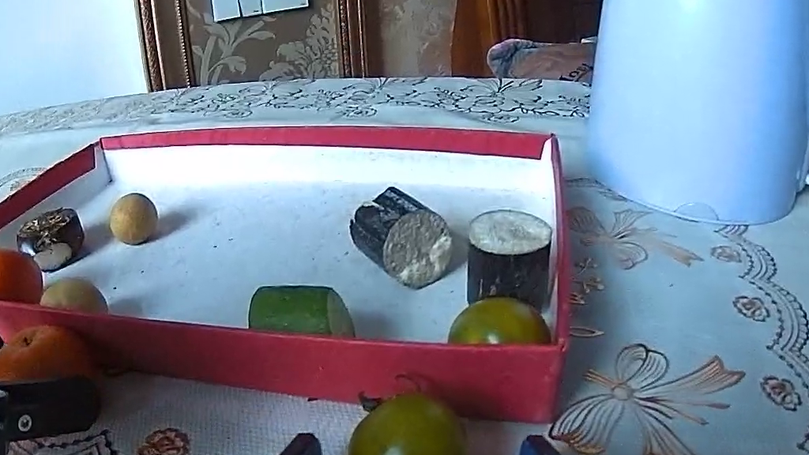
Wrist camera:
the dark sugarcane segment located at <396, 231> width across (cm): 3.1
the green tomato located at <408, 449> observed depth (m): 0.146
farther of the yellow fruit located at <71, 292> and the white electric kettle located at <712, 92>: white electric kettle
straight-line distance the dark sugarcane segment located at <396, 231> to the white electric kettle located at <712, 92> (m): 0.196
